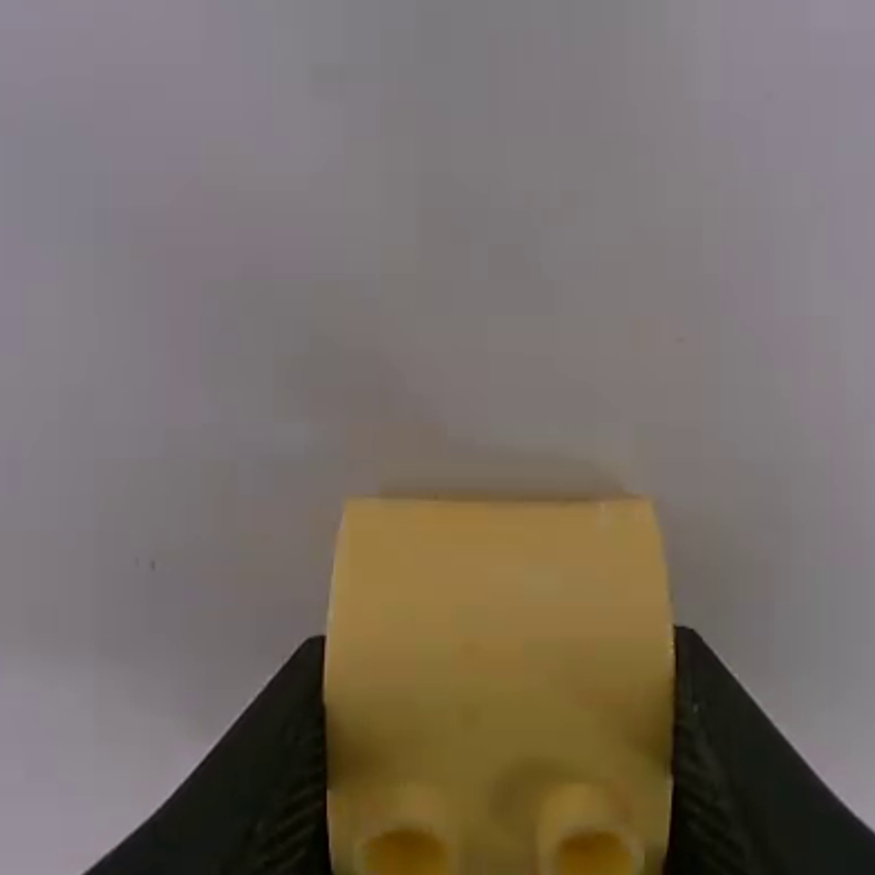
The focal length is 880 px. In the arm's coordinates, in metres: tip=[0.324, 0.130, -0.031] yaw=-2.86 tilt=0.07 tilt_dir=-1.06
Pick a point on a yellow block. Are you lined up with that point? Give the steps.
Yellow block: pixel (500, 623)
Where the gripper would land: (496, 683)
Gap right in the image ≈ 0.001 m
Gap up in the image ≈ 0.017 m
Image right, in the arm's axes = (cos(yaw), sin(yaw)) = (cos(-2.86), sin(-2.86)) = (-0.961, -0.278)
Image up, in the arm's axes = (-sin(yaw), cos(yaw)) = (0.278, -0.961)
Move = gap right × image right + gap up × image up = 0.001 × (-0.961, -0.278) + 0.017 × (0.278, -0.961) = (0.004, -0.017) m
New position = tip + move = (0.324, 0.130) + (0.004, -0.017) = (0.328, 0.113) m
Length of the move = √(0.004² + (-0.017)²) = 0.017 m
Lined up (within 0.02 m)? 0.017 < 0.02, so yes
